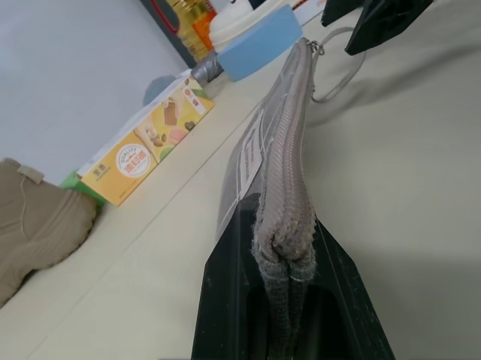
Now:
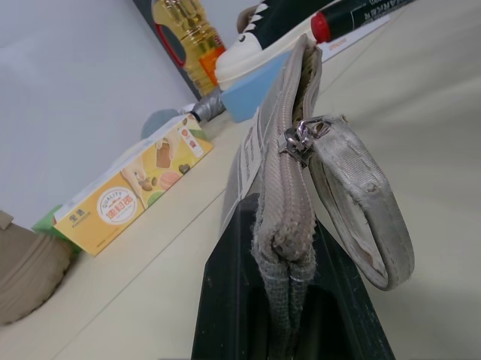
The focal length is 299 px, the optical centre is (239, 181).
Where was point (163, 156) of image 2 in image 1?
[170, 114]
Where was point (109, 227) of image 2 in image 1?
[128, 180]
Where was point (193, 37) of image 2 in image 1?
[185, 2]
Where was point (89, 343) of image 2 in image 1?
[131, 259]
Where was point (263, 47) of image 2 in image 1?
[254, 7]
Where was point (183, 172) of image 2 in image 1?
[189, 129]
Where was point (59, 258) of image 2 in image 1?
[88, 208]
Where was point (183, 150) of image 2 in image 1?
[187, 108]
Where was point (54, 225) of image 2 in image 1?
[80, 179]
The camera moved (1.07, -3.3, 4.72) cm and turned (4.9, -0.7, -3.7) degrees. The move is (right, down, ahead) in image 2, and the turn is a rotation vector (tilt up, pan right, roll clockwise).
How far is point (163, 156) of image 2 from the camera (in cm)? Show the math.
Match in image 1: (170, 114)
Lens distortion: small
With the camera's turn undone = (170, 114) rotated by (-4.9, 0.7, 3.7) degrees = (178, 136)
Disparity in y = 136 - 156 = -20 px
Pixels from centre = 136 - 181 = -45 px
Depth = (focal length · move down - pixels from centre · move ahead) / disparity = (299 · (-3.3) - (-45) · 4.72) / (-20) = (-986.7 - (-212.4)) / (-20) = -774.3 / (-20) = 38.7 cm
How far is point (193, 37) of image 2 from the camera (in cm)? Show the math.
Match in image 1: (185, 2)
Lens distortion: small
With the camera's turn undone = (185, 2) rotated by (-4.9, 0.7, 3.7) degrees = (201, 33)
Disparity in x = 201 - 193 = 8 px, too small to triangulate
Depth by eye ≈ 58.3 cm
